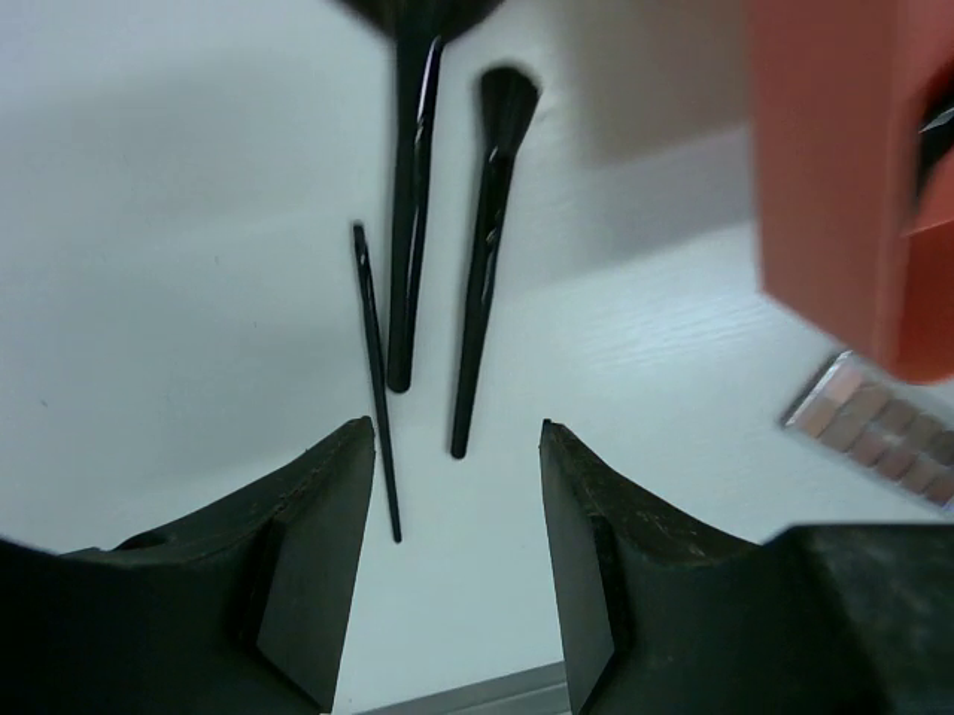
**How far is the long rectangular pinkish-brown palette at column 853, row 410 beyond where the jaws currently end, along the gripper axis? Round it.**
about 0.09 m

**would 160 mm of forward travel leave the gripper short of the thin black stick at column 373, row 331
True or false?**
false

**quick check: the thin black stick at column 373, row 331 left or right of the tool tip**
left

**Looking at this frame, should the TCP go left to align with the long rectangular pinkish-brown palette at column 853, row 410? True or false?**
false

